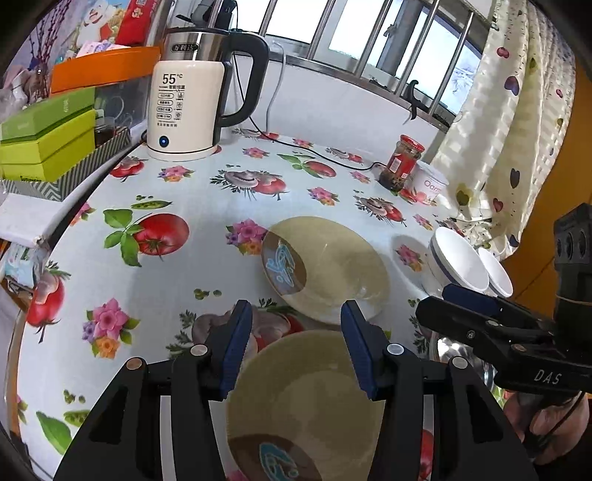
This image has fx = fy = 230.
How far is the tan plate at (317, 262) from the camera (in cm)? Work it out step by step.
Actual size ≈ 14.7 cm
Opposite edges: (264, 237), (384, 303)
Apparent size = √((384 - 264)² + (303 - 237)²) = 137 px
Distance = focal length · actual size / apparent size = 230 · 14.7 / 137 = 24.7 cm
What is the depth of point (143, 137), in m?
0.367
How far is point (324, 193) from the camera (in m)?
0.384
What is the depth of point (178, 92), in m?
0.253
